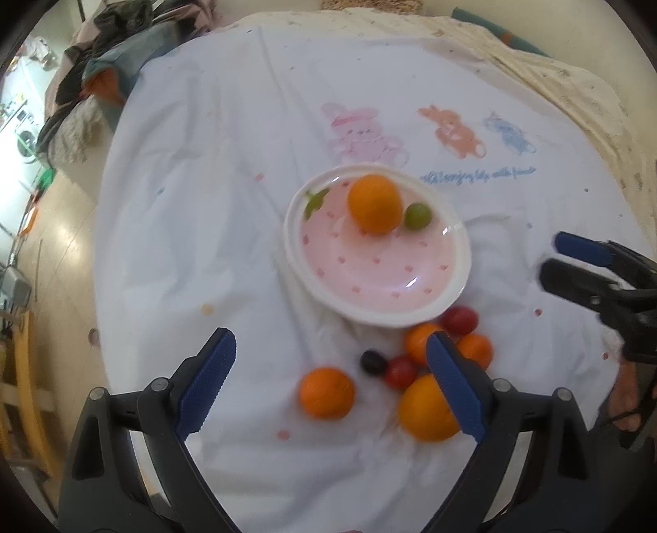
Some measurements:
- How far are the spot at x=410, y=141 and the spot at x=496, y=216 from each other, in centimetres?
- 16.8 cm.
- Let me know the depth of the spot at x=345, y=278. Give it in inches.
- 9.7 in.
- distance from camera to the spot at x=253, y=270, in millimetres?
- 227 mm.
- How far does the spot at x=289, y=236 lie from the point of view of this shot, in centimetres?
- 23.3 cm.
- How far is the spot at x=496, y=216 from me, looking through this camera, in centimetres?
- 28.6 cm.
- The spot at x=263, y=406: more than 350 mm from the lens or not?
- No.
